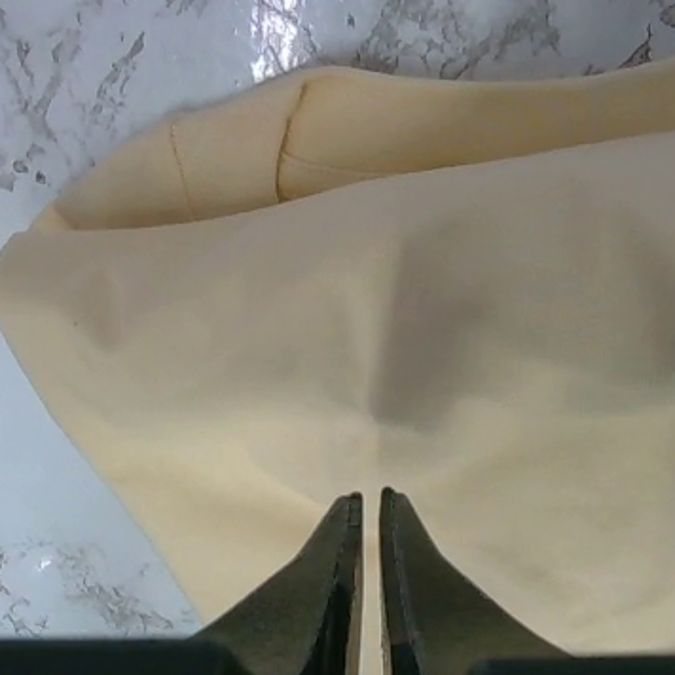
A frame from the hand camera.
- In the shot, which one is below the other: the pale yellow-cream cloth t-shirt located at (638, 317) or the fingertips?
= the fingertips
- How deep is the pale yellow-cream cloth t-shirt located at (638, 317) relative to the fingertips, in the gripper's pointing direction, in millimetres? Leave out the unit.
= 15
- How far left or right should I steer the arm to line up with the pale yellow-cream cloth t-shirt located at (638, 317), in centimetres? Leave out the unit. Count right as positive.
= 4.7
